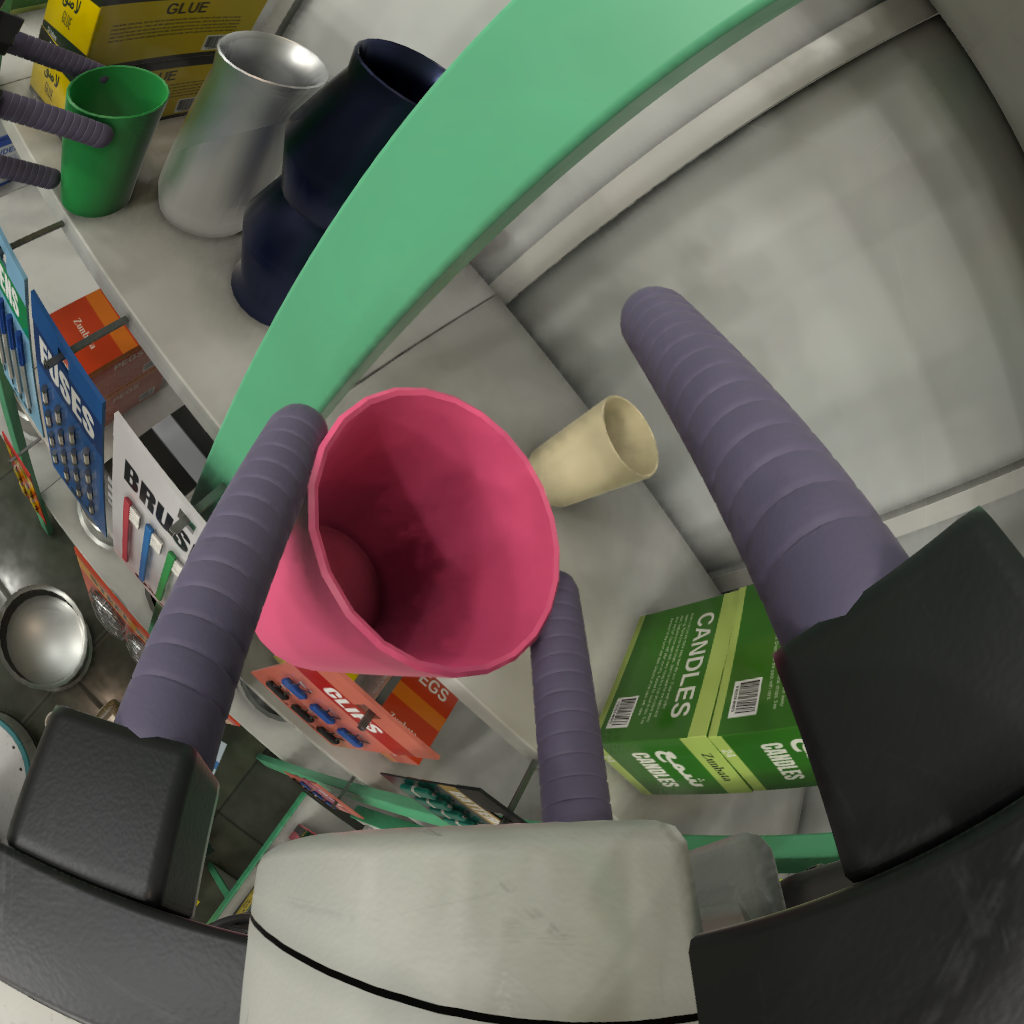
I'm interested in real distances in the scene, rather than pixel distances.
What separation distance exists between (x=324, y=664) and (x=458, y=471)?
0.255 ft

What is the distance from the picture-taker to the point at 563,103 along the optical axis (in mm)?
103

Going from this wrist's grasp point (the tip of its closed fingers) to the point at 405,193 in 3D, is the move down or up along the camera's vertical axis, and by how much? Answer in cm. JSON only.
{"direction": "up", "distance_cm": 7.9}

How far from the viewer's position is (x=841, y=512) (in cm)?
4.6

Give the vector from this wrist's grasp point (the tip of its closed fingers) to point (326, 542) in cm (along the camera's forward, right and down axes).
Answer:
(7.3, -7.5, 3.0)

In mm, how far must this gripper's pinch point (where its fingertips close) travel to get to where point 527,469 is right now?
25

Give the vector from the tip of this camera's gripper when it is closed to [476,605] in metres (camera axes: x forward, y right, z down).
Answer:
(0.034, -0.009, 0.049)

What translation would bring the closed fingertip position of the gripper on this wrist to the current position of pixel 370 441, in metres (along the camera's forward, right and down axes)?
(0.019, -0.041, -0.005)

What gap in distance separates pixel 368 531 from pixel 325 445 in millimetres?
102

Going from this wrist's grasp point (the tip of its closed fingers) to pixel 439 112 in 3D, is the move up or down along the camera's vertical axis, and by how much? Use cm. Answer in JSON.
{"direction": "up", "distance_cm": 9.4}

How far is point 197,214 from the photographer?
306mm

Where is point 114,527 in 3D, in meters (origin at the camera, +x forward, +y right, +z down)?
(0.406, -0.384, 0.015)

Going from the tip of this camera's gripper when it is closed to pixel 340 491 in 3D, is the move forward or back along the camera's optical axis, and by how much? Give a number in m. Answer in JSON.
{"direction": "forward", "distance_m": 0.049}

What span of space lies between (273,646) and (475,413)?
0.112 meters

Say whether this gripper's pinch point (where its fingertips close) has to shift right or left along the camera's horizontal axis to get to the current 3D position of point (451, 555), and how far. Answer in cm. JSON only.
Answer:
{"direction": "left", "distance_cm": 1.9}

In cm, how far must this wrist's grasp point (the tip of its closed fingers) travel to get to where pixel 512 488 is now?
3.1

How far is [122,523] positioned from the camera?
1.244 ft

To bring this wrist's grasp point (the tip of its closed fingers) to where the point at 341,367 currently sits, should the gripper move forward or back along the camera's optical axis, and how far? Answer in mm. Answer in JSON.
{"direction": "forward", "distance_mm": 54}

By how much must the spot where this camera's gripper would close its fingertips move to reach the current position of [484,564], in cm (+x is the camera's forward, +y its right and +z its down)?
(4.0, -0.6, 3.5)

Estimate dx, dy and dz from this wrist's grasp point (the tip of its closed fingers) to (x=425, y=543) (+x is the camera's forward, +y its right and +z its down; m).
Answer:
(0.061, -0.030, 0.029)
